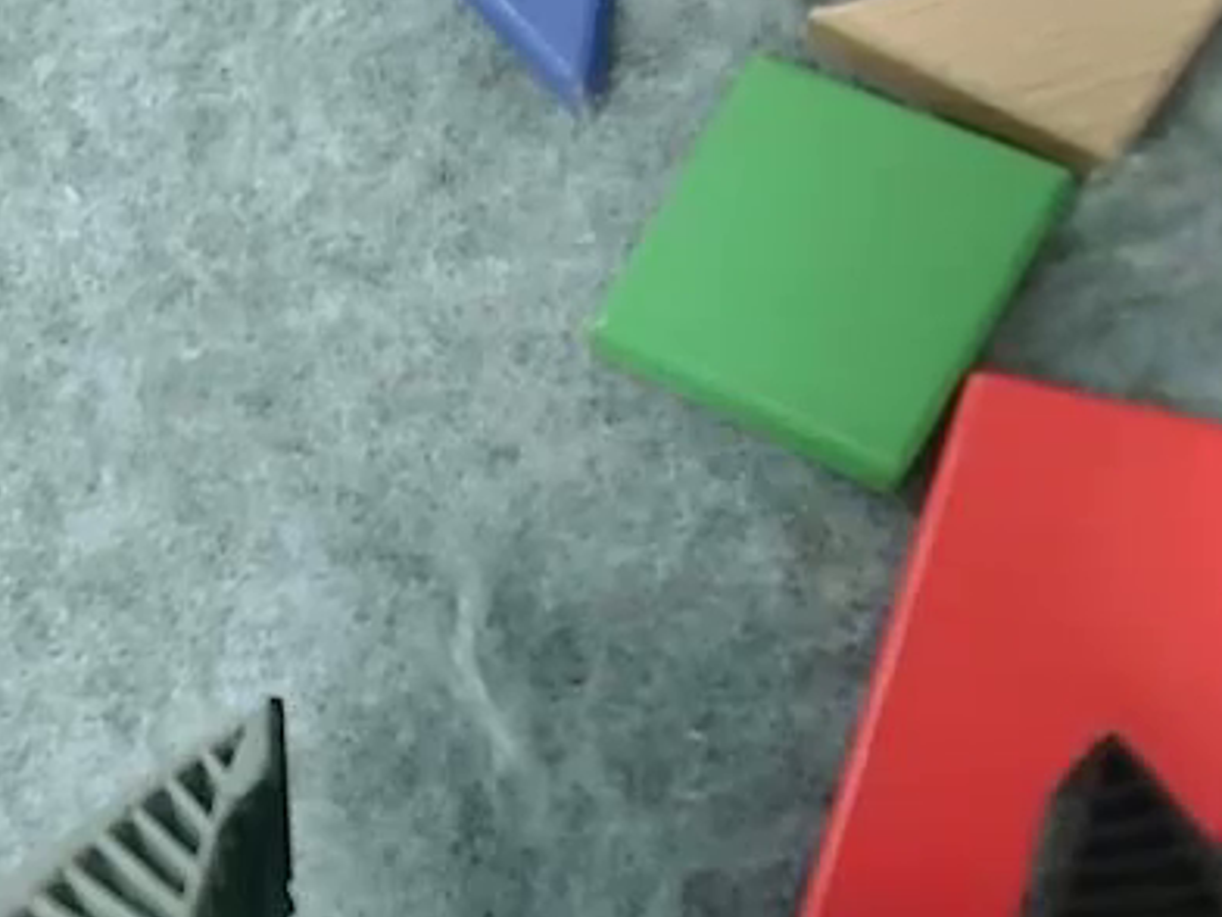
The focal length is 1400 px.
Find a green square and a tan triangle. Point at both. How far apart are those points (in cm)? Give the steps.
Green square: at (833, 257), depth ≈ 14.1 cm
Tan triangle: at (1055, 45), depth ≈ 14.0 cm
Offset across the image ≈ 3.0 cm
Depth offset = 14.1 − 14.0 = 0.1 cm
Total distance = √(offset across the image² + depth offset²) = √(3.0² + 0.1²) = 3.0 cm
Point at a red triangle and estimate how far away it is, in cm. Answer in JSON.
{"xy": [1186, 584], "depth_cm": 12.8}
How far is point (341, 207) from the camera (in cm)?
16.6
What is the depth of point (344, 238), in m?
0.165
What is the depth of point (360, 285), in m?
0.164
